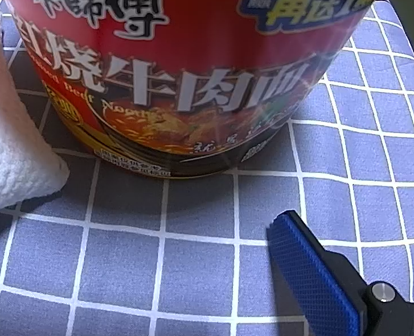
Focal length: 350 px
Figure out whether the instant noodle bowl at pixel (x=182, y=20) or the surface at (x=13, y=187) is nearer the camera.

the instant noodle bowl at pixel (x=182, y=20)

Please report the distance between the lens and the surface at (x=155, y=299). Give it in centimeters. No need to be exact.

11 centimeters

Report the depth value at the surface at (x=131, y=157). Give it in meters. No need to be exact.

0.11 meters

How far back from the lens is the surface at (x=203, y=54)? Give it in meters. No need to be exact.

0.06 meters

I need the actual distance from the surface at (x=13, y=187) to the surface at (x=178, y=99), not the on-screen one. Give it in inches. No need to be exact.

2 inches

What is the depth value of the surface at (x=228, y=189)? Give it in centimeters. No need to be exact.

13 centimeters

